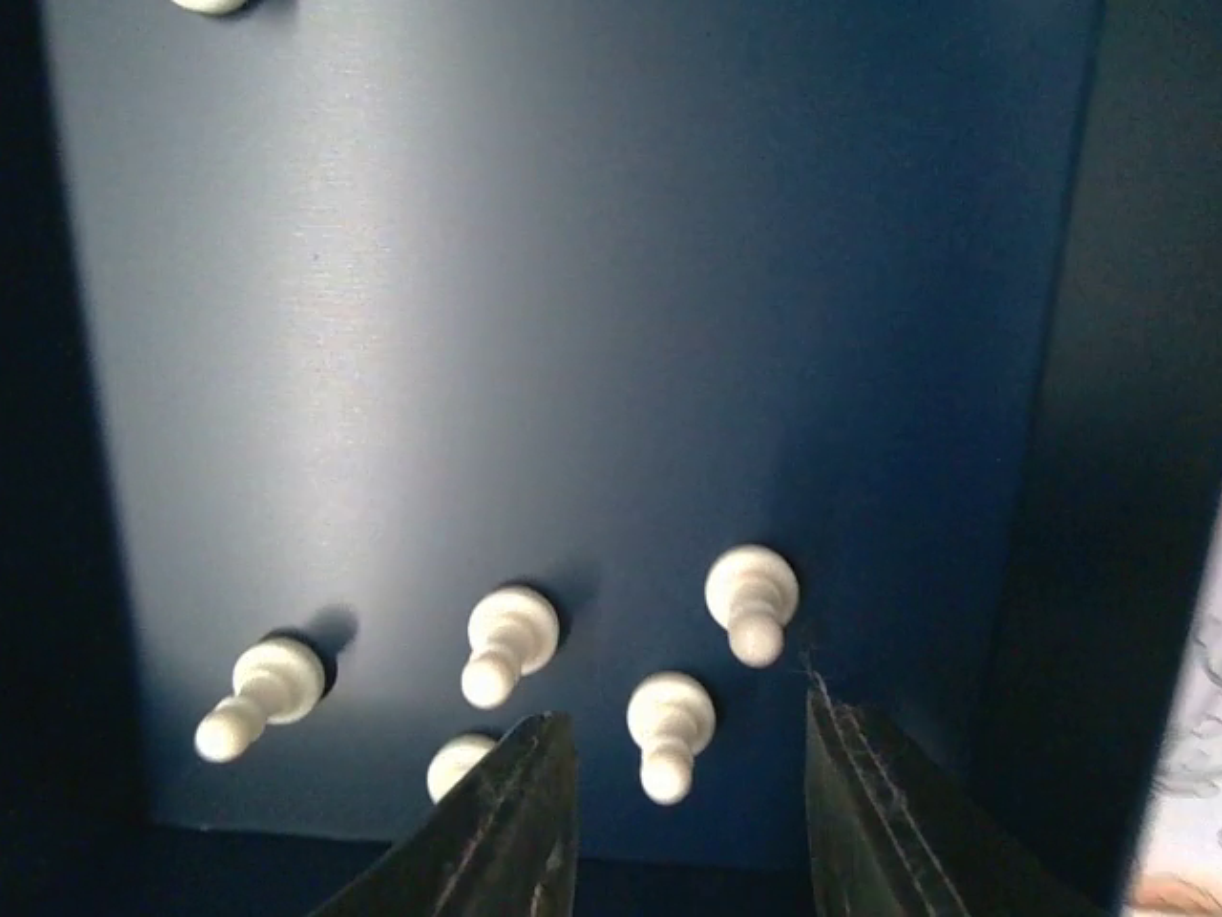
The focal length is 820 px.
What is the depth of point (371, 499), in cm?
14.4
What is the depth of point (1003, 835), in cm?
6.3
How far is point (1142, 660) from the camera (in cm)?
10.1
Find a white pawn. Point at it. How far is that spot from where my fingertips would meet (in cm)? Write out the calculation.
Where the fingertips would meet: pixel (709, 757), depth ≈ 9.5 cm
White pawn: pixel (669, 705), depth ≈ 14.6 cm
Forward = object depth - fingertip depth = 14.6 - 9.5 = 5.1 cm
Right of the fingertips ≈ -0.6 cm
Down from the fingertips ≈ 0.9 cm
Total distance = √(forward² + right² + down²) = √(5.1² + (-0.6)² + 0.9²) = 5.2 cm
